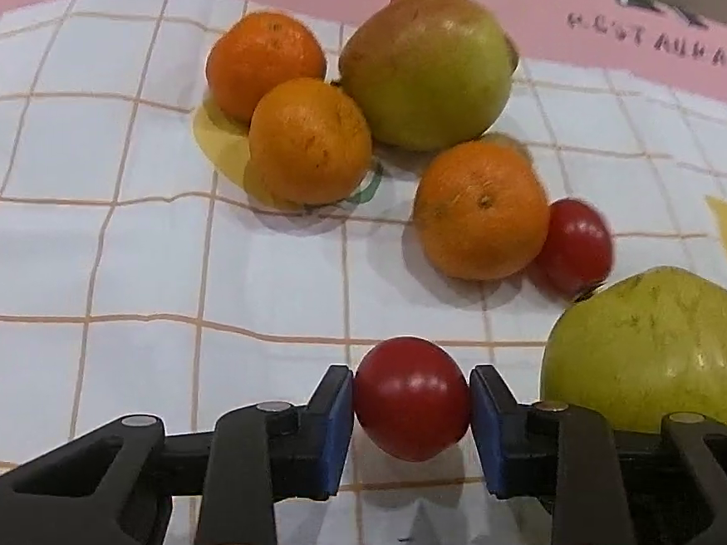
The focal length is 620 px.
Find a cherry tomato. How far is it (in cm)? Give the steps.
Pixel: (413, 399)
Endpoints: (374, 346), (446, 449)
Span in the image = sqrt((446 - 374)^2 + (449 - 346)^2) = 126 px
True span ≈ 3.0 cm
Depth = focal length * true span / span in the image = 620 * 3.0 / 126 = 14.8 cm
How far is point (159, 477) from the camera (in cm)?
8.7
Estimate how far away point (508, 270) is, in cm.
21.1
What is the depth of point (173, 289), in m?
0.189
